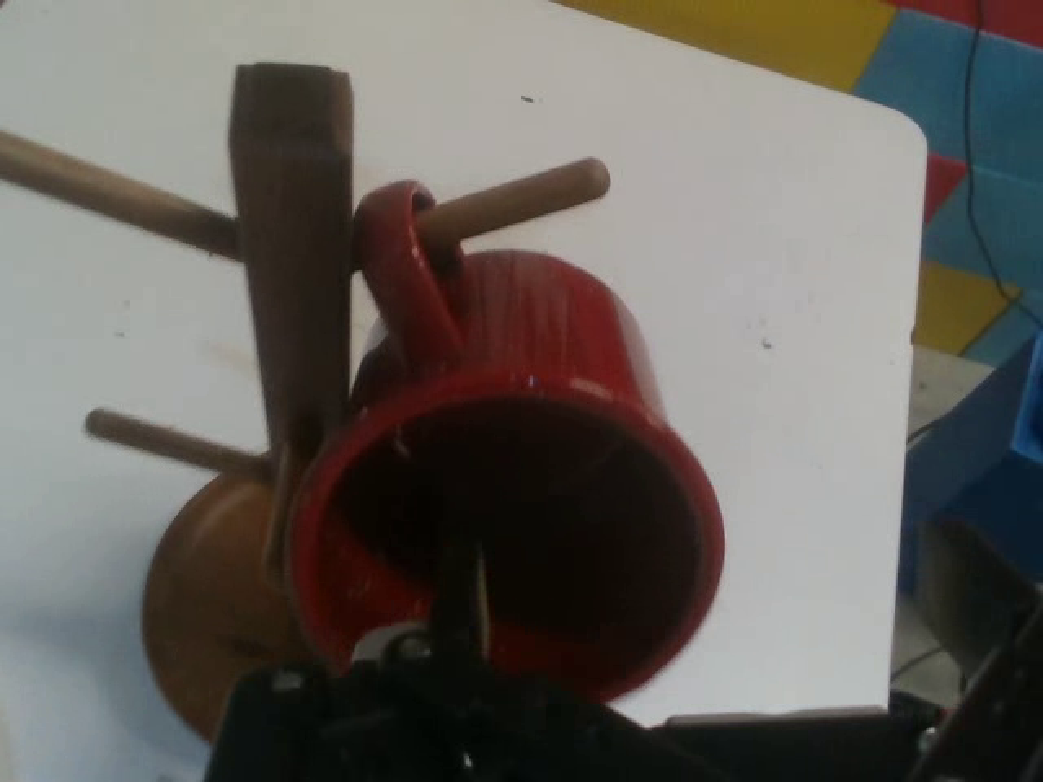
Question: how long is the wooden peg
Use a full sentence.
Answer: At its longest, the wooden peg measures roughly 4.5 centimetres.

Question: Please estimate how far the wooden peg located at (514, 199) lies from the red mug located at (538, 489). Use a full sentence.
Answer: A straight line from the wooden peg to the red mug would be 11.8 centimetres long.

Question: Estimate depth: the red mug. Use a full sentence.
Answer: The red mug sits 30.6 centimetres from the camera.

